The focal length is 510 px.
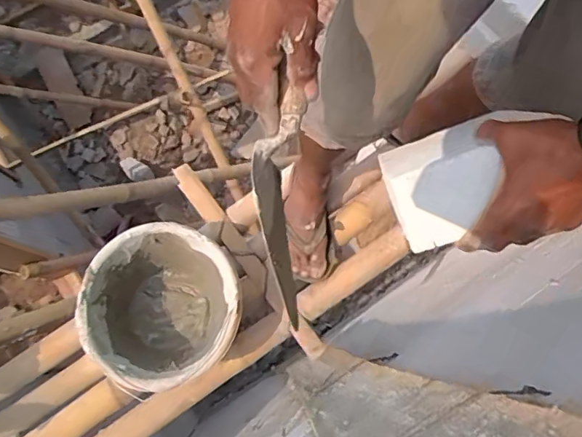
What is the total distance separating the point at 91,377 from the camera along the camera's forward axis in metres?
0.951

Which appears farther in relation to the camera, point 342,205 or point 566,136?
point 342,205

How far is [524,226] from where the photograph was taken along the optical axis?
43.1 centimetres

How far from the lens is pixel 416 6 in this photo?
47.2cm

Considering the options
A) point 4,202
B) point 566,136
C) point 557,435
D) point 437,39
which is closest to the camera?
point 557,435

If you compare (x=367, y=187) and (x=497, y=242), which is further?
(x=367, y=187)

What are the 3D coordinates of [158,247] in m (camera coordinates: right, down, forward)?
(-0.240, 0.054, 0.910)

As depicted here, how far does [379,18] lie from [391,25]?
0.013 m

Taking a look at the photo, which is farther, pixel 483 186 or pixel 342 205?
pixel 342 205

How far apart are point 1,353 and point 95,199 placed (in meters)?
0.624

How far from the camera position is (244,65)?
1.236 feet

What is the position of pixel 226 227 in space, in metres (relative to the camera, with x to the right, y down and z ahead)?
(-0.130, 0.018, 1.014)

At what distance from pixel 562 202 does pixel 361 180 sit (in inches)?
27.35

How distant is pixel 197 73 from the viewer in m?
2.801

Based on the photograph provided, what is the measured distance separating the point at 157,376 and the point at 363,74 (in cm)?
54.6

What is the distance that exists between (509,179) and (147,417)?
30.99 inches

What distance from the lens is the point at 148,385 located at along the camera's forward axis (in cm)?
76.5

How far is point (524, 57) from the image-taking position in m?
0.642

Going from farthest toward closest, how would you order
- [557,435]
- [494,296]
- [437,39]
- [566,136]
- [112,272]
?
[494,296] → [112,272] → [437,39] → [566,136] → [557,435]

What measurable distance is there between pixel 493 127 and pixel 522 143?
0.117ft

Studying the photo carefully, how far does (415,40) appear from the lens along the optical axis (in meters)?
0.506

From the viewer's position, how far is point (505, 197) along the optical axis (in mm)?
426

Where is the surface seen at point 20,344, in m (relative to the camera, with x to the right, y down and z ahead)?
(-0.612, 0.284, 1.108)
